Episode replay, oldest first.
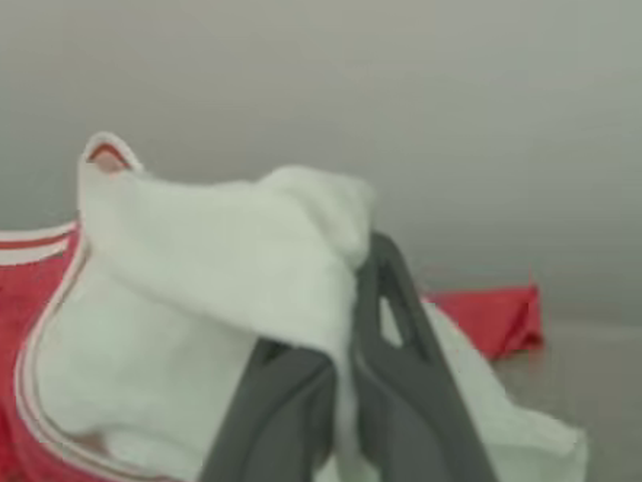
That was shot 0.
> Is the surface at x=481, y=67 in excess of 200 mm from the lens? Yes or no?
yes
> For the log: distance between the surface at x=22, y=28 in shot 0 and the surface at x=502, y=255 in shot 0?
255 mm
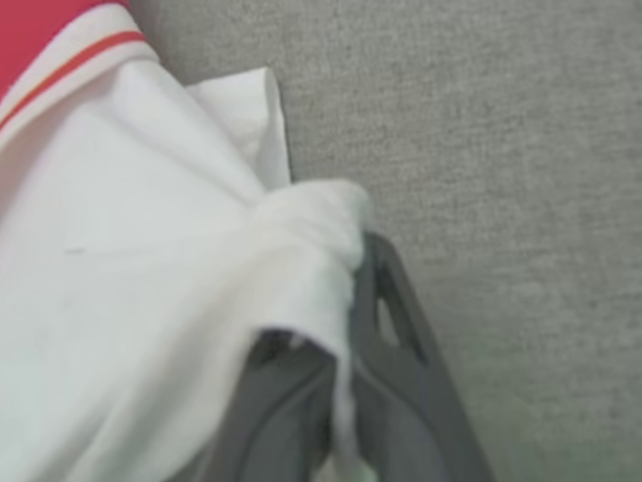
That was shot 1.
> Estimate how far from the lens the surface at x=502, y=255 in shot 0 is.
369 mm
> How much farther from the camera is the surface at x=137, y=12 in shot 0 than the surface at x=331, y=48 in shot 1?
128 mm
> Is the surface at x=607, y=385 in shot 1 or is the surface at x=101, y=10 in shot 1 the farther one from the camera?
the surface at x=101, y=10 in shot 1
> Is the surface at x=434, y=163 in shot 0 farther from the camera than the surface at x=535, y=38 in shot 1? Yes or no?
yes
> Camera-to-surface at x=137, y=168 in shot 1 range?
144 mm
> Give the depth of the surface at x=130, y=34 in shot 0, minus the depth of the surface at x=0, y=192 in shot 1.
154 mm
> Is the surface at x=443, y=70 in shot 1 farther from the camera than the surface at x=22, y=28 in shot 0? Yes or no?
no
